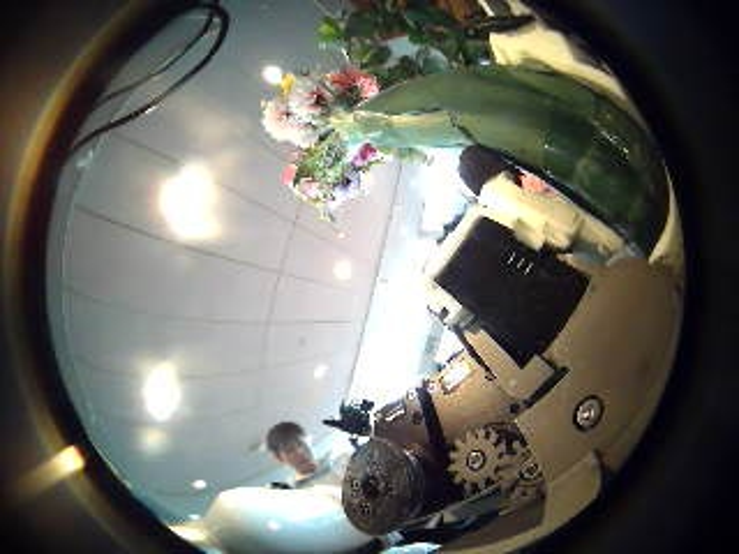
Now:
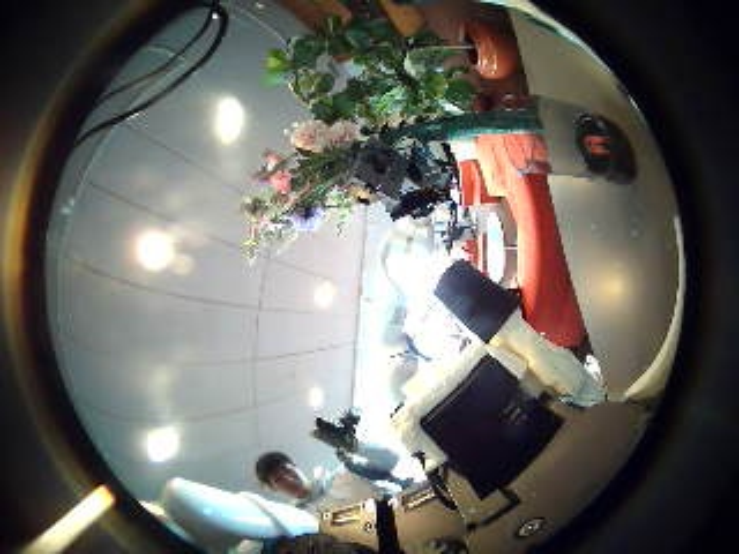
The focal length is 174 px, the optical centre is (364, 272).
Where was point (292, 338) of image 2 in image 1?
[308, 306]
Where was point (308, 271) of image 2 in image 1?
[331, 242]
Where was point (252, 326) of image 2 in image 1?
[272, 290]
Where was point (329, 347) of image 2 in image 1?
[342, 321]
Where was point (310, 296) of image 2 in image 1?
[330, 268]
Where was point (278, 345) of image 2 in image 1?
[294, 312]
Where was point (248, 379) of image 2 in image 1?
[260, 343]
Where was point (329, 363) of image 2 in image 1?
[338, 336]
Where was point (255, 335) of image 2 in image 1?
[273, 300]
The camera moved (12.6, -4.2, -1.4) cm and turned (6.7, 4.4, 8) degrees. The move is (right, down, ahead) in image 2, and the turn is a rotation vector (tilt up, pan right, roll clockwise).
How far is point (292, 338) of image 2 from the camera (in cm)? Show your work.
In image 1: (308, 306)
Lens distortion: small
Corrected for the turn = (308, 306) rotated by (-6.7, -4.4, -8) degrees = (298, 338)
Parallax in x = 298 - 292 = 6 px, too small to triangulate
Estimated depth ≈ 215.3 cm
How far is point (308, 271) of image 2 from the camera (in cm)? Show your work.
In image 1: (331, 242)
Lens distortion: small
Corrected for the turn = (331, 242) rotated by (-6.7, -4.4, -8) degrees = (315, 268)
Parallax in x = 315 - 308 = 7 px, too small to triangulate
Estimated depth ≈ 255.6 cm
